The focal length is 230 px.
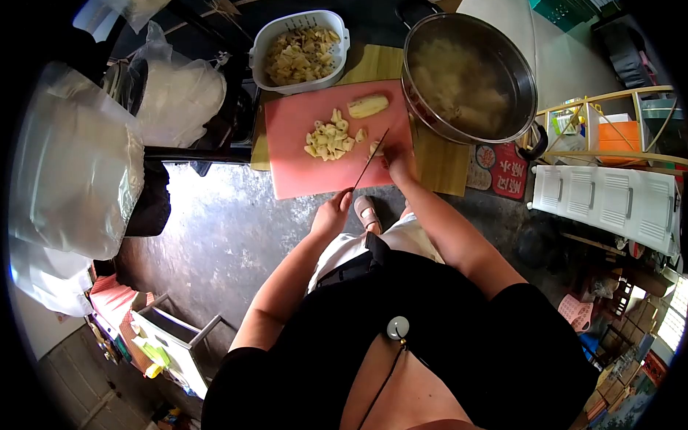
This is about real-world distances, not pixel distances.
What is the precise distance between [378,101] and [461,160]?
0.267 metres

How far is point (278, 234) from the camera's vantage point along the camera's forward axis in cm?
132.6

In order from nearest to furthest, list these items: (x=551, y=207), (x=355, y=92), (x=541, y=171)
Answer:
(x=355, y=92) → (x=551, y=207) → (x=541, y=171)

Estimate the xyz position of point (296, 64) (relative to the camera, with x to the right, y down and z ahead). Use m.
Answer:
(-0.117, -0.362, 0.447)

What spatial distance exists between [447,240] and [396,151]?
23.1 cm

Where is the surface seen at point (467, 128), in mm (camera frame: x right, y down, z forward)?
(268, -193, 414)

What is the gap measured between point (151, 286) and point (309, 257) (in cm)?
220.1

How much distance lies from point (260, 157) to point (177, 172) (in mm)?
1280

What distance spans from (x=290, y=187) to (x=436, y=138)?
1.312 ft

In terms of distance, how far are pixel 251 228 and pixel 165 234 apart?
84.5 cm

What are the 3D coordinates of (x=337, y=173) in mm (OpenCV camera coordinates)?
(-16, -104, 554)

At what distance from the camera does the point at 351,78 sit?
0.516 metres

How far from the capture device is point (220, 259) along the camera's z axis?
4.535 ft

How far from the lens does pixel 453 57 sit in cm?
40.6

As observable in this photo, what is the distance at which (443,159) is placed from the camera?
1.759ft

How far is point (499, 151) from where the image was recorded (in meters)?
1.079

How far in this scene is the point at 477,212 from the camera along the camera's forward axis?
47.17 inches

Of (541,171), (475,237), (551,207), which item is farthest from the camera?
(541,171)

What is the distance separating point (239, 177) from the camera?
1300mm

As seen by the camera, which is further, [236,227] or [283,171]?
[236,227]

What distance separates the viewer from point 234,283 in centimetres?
139.0

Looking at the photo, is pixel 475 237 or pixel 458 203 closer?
pixel 475 237

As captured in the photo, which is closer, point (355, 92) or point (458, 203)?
point (355, 92)
